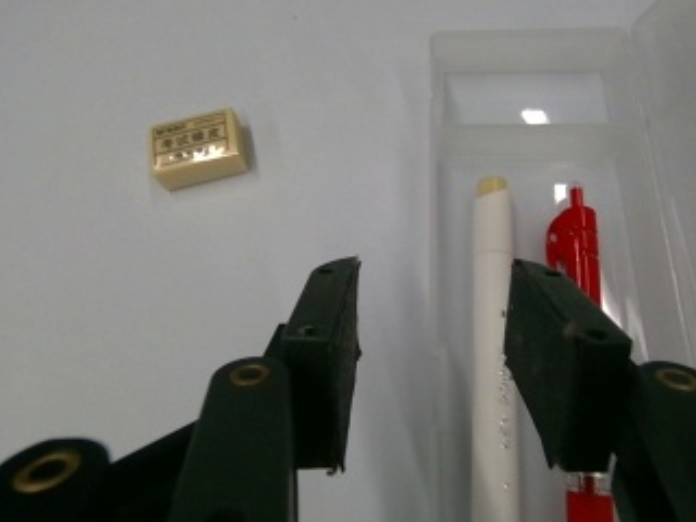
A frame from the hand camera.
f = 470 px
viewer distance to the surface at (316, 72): 7.8 inches.
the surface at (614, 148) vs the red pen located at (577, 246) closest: The red pen located at (577, 246).
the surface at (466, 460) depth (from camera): 5.4 inches.
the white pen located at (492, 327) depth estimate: 5.8 inches.
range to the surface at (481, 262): 6.1 inches.
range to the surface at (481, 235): 6.2 inches.
